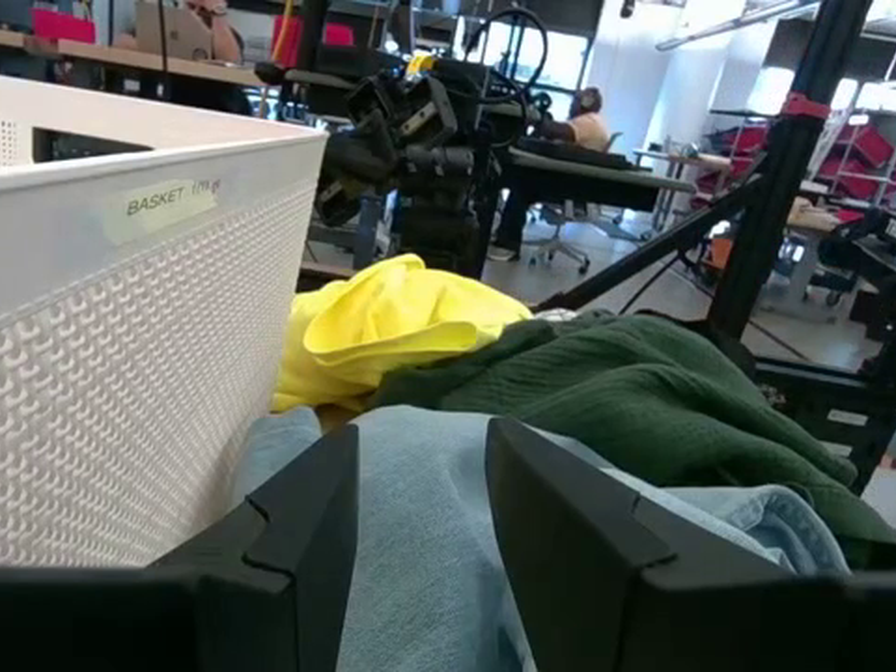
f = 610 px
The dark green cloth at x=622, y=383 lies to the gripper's right.
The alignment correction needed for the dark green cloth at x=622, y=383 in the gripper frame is 0.143 meters to the right and 0.097 meters down.
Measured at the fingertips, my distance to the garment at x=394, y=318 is 0.310 meters.
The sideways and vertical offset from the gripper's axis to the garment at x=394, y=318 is 0.001 meters to the right and 0.071 meters down.
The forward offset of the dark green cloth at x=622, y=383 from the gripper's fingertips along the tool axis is 0.249 meters.
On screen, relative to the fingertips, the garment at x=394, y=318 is higher.
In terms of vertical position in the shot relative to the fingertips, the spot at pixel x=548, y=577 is further down.
